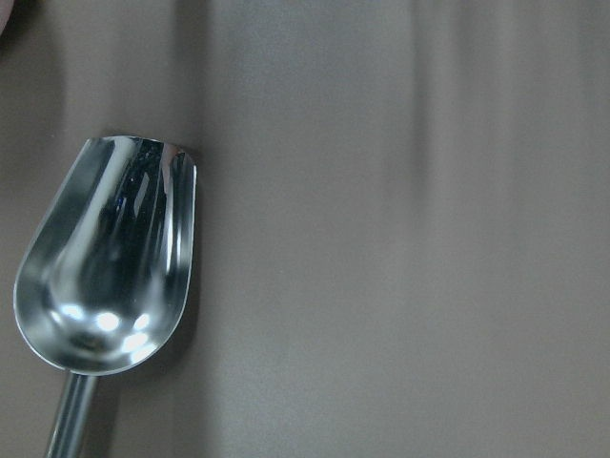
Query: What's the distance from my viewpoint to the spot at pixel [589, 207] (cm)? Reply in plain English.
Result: Judging by eye, the spot at pixel [589, 207] is 31.8 centimeters from the camera.
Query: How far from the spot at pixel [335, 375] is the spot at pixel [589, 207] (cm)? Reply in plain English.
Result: The Euclidean distance from the spot at pixel [589, 207] to the spot at pixel [335, 375] measures 21.9 centimeters.
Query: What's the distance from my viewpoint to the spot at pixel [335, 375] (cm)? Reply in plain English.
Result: The estimated depth of the spot at pixel [335, 375] from the camera is 30.8 centimeters.
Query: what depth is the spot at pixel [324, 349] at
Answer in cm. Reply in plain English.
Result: The estimated depth of the spot at pixel [324, 349] from the camera is 30.7 centimeters.
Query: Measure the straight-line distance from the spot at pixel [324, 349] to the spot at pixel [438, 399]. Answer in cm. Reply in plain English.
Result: The actual distance between the spot at pixel [324, 349] and the spot at pixel [438, 399] is close to 9.0 centimeters.
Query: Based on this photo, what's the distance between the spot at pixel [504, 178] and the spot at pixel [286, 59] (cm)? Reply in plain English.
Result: The real-world distance between the spot at pixel [504, 178] and the spot at pixel [286, 59] is approximately 17.4 centimeters.
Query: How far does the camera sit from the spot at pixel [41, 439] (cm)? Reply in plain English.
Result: From where the picture was taken, the spot at pixel [41, 439] is about 29.6 centimeters away.
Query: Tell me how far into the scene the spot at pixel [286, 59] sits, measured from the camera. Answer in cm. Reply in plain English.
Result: The spot at pixel [286, 59] appears at a camera distance of 30.1 centimeters.
